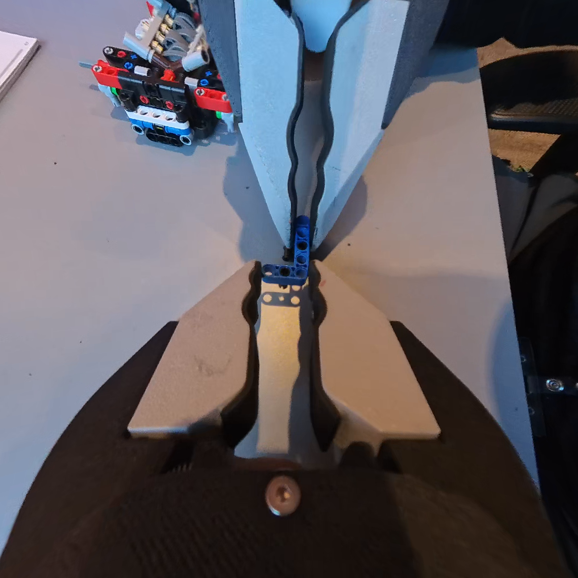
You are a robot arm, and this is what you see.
Operator: The point at 233,296 or the point at 325,115: which one is farther away from the camera?
Robot: point at 325,115
Operator: What distance is there between the point at 115,428 and the point at 233,296, in inches? Digits only.
Robot: 2.1
Operator: Camera distance of the point at 115,428, in inches? Digits only.
Robot: 2.5
Operator: What's the 3D distance the point at 84,82 to the point at 14,274, in inches? Digits only.
Robot: 5.8
Operator: Tell me the distance between the camera and the point at 395,247. Give it in inches. Digits only.
Robot: 7.3
Operator: Relative to the point at 248,451, how far back does the point at 84,82 sit, in inches? Digits only.
Robot: 2.5
